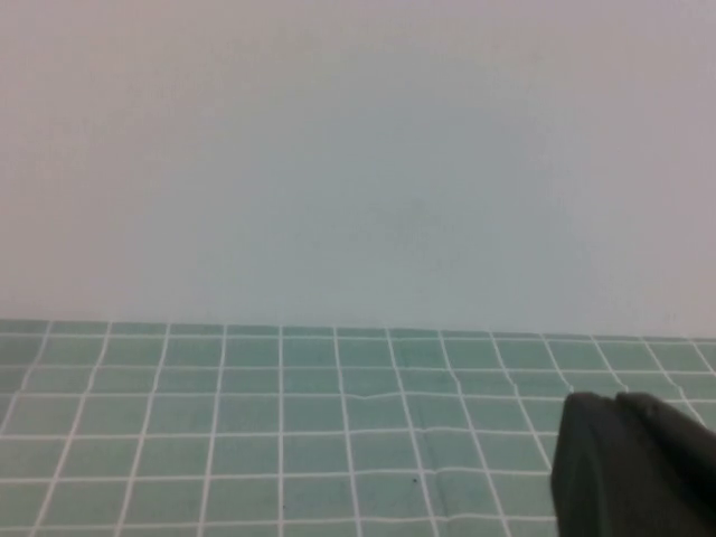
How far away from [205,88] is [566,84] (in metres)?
0.29

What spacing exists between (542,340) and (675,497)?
0.62 meters

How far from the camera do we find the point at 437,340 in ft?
2.23

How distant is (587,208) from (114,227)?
16.78 inches

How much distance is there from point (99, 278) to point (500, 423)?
1.269 ft

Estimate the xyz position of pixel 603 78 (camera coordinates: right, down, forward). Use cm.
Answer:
(20.4, -16.0, 55.2)

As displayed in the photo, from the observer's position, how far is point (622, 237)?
631mm

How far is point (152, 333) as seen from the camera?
2.205 feet

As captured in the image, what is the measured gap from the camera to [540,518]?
1.598 feet

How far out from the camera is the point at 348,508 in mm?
488

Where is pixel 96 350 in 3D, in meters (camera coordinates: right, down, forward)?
(-0.240, 0.070, 0.644)

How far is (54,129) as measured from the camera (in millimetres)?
563

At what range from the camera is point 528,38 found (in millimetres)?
533

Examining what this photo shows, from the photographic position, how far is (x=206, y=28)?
524mm
